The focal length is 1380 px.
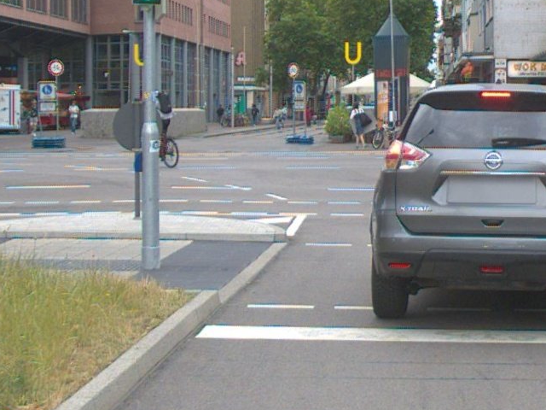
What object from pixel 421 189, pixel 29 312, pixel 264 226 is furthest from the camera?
pixel 264 226

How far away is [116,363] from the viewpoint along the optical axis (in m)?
7.73

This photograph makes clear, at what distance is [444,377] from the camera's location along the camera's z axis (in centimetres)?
797

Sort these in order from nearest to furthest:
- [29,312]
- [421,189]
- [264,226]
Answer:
[29,312] → [421,189] → [264,226]

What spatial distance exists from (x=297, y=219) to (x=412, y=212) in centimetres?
974

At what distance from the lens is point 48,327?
8.12 metres

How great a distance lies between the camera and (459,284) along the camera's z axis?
941 centimetres

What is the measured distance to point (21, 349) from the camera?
7.70 meters

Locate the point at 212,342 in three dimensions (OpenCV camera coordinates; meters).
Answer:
(-0.39, 0.85, 9.25)

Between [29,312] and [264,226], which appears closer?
[29,312]

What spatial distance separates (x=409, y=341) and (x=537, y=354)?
85cm

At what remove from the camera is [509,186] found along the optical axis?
9.02m

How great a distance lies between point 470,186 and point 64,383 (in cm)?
313

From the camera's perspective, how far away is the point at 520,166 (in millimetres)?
8954

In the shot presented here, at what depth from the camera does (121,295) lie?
9.46 metres

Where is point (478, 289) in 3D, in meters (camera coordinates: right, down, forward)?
(1.40, 0.55, 9.43)

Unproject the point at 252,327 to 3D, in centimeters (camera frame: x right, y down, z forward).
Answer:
(-14, 81, 973)

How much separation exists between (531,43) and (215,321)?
177 feet

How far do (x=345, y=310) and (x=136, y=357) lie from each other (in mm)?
2915

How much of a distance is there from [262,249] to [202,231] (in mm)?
1312

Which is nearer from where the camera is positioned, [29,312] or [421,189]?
[29,312]

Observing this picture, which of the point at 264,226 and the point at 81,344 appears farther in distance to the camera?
the point at 264,226

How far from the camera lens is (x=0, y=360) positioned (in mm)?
7091
